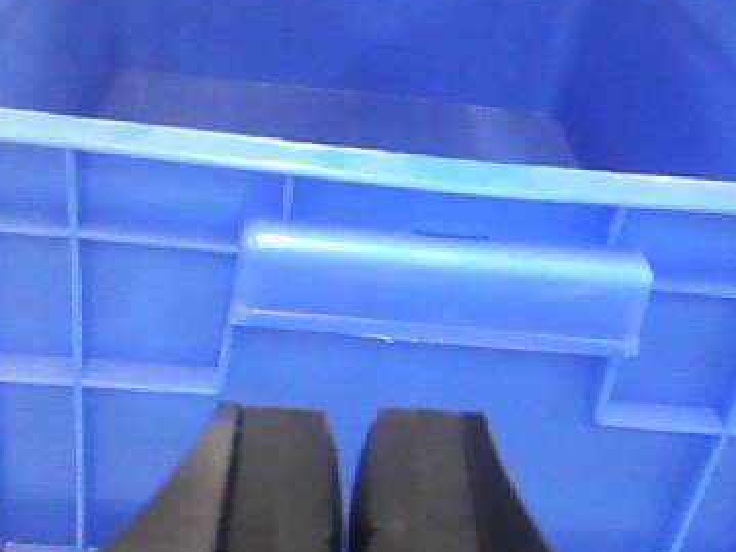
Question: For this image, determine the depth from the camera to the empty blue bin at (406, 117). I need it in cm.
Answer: 67.3 centimeters.

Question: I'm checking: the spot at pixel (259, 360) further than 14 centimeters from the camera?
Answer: Yes.

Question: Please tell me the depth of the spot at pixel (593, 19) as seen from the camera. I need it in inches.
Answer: 24.9 inches.

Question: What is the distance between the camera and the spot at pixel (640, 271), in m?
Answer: 0.276 meters.

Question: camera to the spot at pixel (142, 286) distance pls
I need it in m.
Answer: 0.289 meters.

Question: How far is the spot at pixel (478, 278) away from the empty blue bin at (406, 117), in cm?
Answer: 41.4 centimeters.

